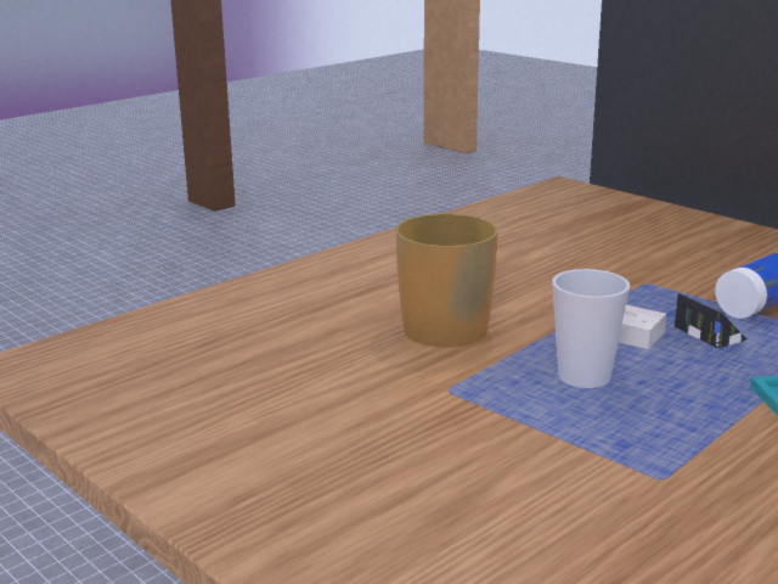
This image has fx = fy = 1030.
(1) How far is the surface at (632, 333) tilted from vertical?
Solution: about 0 deg
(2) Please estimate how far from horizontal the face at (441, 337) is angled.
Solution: about 83 deg
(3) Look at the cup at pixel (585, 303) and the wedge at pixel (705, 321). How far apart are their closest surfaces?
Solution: about 12.0 cm
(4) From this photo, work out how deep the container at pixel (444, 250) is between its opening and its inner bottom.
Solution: about 10.3 cm
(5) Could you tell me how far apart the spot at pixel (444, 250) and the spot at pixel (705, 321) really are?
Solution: about 27.1 cm
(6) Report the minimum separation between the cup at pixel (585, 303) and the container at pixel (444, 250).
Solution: about 7.9 cm
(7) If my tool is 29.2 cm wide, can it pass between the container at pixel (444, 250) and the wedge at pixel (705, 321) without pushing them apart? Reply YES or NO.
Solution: NO
